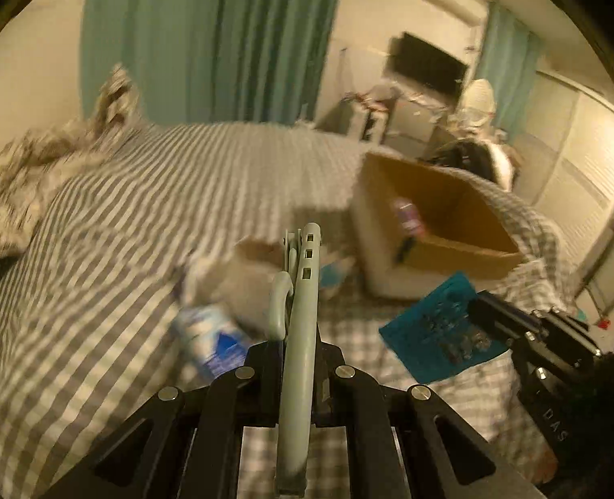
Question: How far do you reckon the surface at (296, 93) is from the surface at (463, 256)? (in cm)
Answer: 216.4 cm

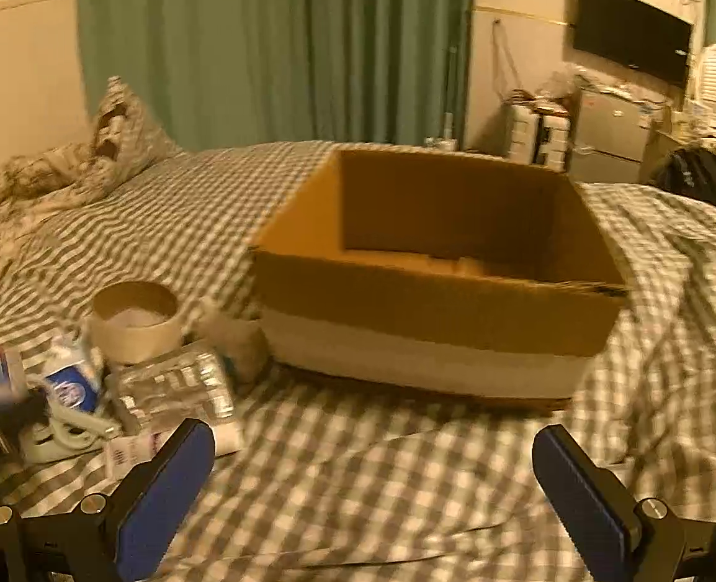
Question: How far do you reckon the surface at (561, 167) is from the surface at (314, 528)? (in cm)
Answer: 185.5 cm

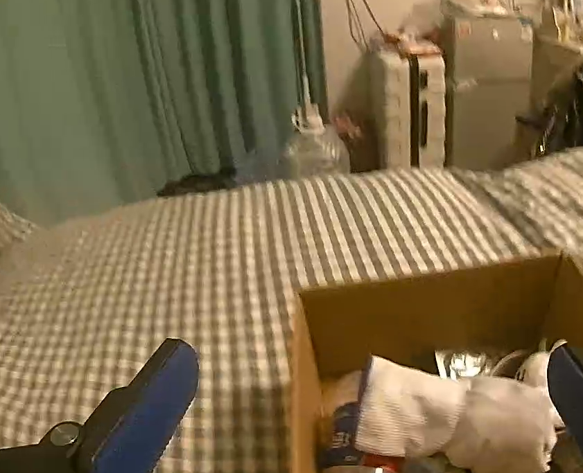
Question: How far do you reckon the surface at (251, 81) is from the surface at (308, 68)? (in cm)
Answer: 29.1 cm

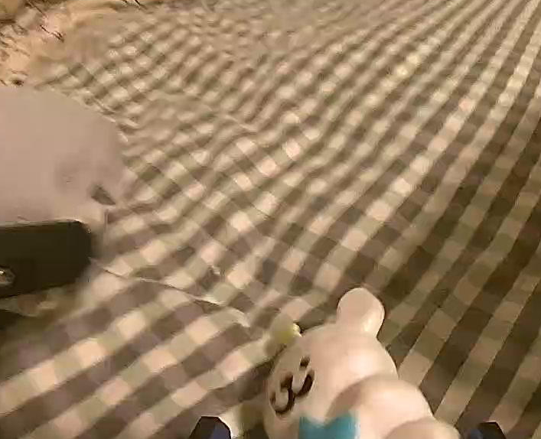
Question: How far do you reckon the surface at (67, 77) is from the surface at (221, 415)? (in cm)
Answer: 27.8 cm

